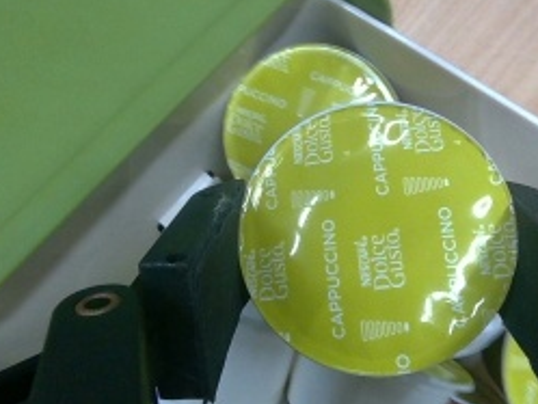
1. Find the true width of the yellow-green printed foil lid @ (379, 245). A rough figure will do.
47 mm
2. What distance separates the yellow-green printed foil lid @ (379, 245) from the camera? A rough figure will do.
76 mm
